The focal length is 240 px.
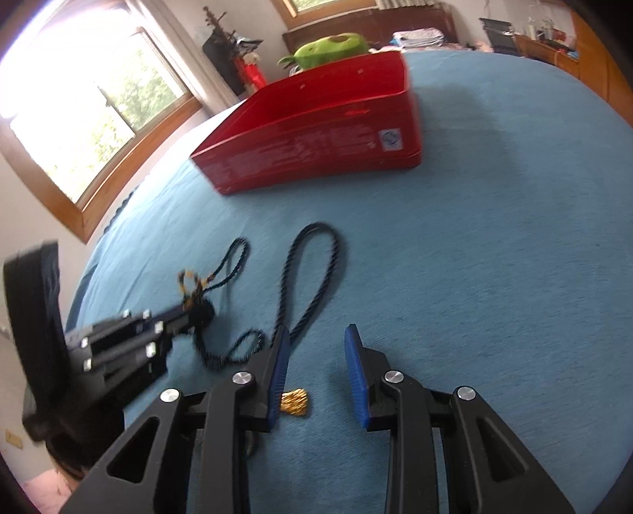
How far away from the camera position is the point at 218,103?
156.3 cm

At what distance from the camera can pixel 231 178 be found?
0.25 m

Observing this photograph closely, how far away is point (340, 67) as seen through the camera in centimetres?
27.7

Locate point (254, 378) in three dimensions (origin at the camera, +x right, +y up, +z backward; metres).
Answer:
(-0.021, -0.036, -0.073)

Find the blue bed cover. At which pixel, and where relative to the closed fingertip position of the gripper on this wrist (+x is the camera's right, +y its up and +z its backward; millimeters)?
[494, 256], offset (106, 44, 11)

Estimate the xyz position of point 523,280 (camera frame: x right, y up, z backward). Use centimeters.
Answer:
(12.0, -0.7, -10.3)

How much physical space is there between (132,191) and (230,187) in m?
0.63

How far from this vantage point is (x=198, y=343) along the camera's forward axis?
0.17m

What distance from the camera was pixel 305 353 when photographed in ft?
0.45

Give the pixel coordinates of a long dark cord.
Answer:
[285,279]

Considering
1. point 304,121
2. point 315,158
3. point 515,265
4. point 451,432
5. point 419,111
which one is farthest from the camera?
point 419,111

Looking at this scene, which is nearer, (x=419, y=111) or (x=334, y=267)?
(x=334, y=267)

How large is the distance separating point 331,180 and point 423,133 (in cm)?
10.9

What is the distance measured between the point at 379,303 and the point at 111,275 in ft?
1.55

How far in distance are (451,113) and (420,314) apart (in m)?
0.24

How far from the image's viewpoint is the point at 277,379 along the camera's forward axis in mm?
80

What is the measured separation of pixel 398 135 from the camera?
0.16 metres

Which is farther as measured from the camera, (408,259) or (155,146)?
(155,146)

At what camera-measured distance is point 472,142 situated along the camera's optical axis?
6.66 inches
